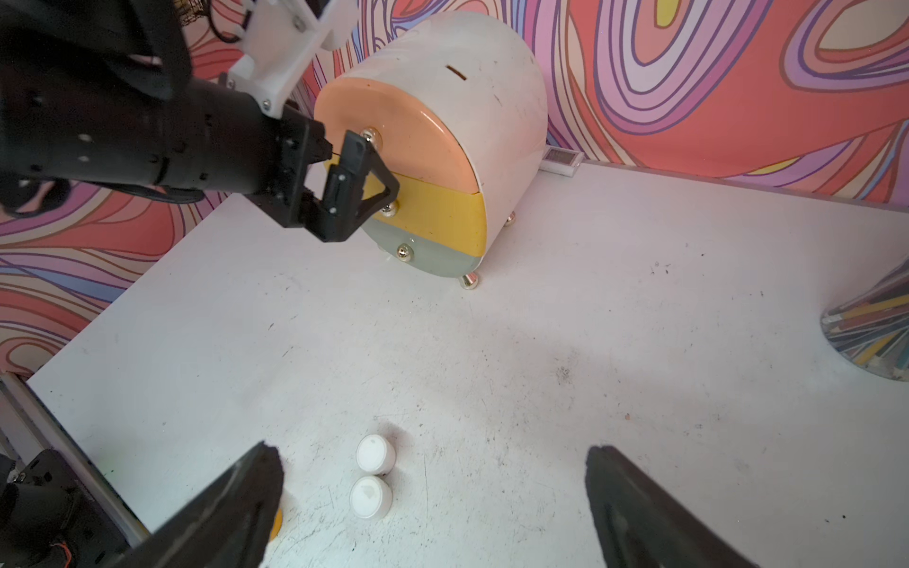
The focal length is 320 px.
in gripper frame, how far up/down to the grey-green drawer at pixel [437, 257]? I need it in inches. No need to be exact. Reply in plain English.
Move 3 in down.
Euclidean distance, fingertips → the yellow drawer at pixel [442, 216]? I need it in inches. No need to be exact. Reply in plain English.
Looks like 11 in.
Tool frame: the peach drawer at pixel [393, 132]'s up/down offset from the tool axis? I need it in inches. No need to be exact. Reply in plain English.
Move 3 in up.
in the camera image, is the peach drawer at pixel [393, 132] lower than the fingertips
No.
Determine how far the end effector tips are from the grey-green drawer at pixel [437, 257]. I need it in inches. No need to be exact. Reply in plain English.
Looks like 13 in.
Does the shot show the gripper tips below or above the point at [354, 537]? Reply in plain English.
The gripper tips appear above the point at [354, 537] in the shot.
